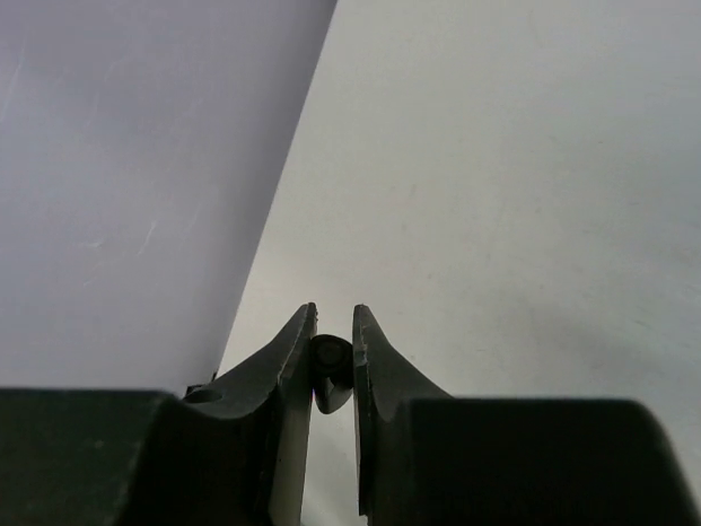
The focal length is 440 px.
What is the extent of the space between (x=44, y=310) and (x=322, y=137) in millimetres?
443

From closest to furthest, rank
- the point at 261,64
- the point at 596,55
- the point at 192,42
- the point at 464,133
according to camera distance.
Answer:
the point at 596,55
the point at 464,133
the point at 192,42
the point at 261,64

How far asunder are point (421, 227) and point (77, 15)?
1.495 feet

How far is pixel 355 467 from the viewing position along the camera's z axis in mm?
474

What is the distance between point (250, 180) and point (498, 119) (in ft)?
1.396

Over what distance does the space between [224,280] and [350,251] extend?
312 millimetres

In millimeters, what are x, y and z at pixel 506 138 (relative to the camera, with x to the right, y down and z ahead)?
(139, -111, 391)

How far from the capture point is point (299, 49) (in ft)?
2.205

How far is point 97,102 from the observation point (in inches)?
21.40

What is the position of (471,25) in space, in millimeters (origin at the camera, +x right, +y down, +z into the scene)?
(119, -234, 434)

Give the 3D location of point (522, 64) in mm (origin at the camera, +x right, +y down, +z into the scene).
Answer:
(152, -175, 388)

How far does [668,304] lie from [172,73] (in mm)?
600

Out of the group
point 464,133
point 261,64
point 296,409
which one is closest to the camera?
point 296,409

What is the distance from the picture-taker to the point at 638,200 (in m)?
0.308

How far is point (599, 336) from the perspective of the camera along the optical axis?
0.316 metres

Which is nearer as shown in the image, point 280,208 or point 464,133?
point 464,133

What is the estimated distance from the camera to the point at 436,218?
1.437 ft

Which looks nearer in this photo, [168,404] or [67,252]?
[168,404]

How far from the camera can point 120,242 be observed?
62.3 cm

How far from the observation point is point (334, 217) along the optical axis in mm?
555

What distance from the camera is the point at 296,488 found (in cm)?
9.2

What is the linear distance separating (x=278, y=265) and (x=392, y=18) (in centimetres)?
34.9

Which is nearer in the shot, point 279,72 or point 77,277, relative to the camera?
point 77,277
